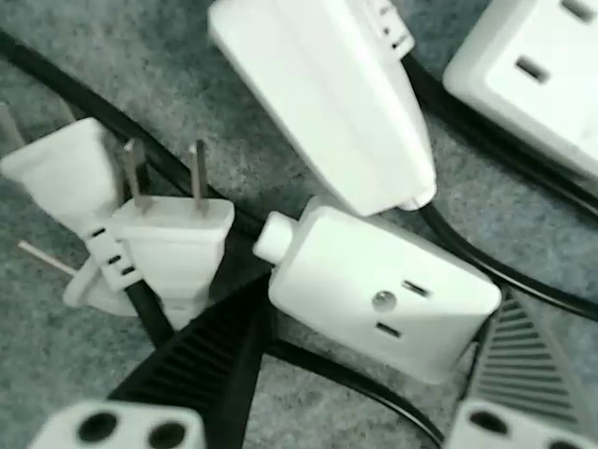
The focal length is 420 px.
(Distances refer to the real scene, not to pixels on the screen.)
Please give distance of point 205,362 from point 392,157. 58 millimeters.
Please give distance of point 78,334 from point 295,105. 96 millimeters.
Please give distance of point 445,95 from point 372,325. 53 millimeters.
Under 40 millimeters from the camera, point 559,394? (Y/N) N.
